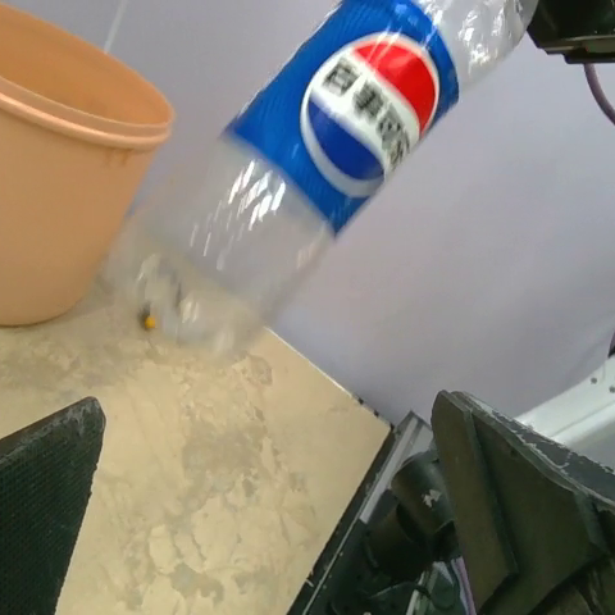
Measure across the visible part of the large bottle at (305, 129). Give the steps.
True size ~ 5.6 cm
Edges: (262, 90), (375, 192)
Size in the image = sqrt((375 - 262)**2 + (192 - 90)**2) = 152 px
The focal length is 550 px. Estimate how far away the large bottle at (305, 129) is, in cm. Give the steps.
Distance from the camera = focal length * true size / size in the image = 550 * 5.6 / 152 = 20.3 cm
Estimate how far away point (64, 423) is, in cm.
11.9
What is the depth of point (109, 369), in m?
0.587
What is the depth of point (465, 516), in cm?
12.3
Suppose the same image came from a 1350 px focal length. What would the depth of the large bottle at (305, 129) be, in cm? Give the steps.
Distance from the camera = focal length * true size / size in the image = 1350 * 5.6 / 152 = 49.7 cm
